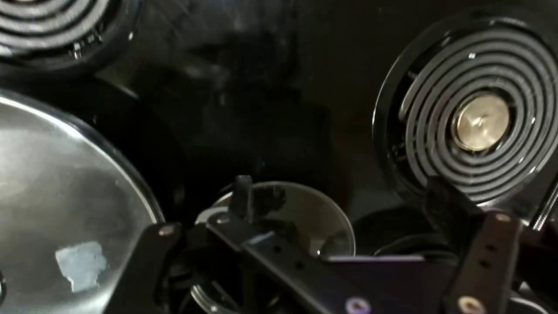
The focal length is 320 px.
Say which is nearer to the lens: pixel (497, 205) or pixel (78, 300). pixel (78, 300)
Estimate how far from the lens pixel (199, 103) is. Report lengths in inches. 12.1 inches
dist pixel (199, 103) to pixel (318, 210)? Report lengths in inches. 6.7 inches
